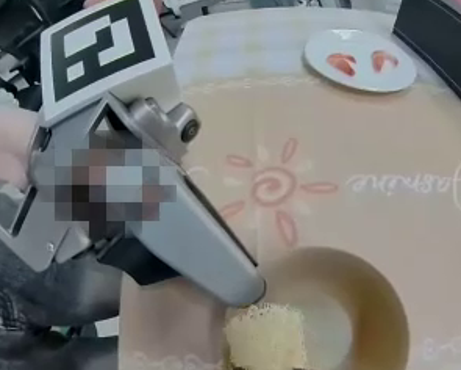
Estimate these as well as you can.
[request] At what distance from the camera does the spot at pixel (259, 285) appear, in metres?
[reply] Around 0.12 metres.
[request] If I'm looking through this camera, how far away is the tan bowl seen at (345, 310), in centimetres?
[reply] Around 15 centimetres.
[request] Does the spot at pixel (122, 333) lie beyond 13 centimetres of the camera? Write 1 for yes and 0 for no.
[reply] 1
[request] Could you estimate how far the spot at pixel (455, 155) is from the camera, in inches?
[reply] Around 8 inches.
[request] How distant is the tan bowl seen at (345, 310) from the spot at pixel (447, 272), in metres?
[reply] Around 0.11 metres.
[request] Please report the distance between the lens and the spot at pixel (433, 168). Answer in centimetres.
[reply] Around 21 centimetres.
